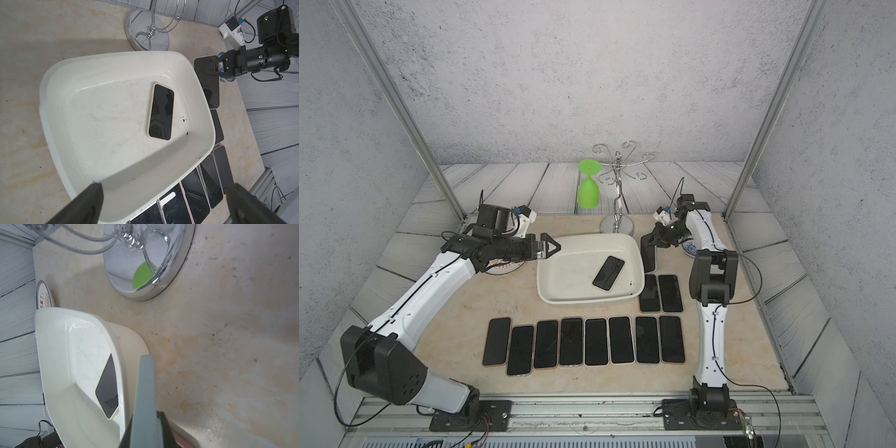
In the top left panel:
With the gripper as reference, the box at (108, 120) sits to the left.
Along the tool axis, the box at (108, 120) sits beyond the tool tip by 20 cm.
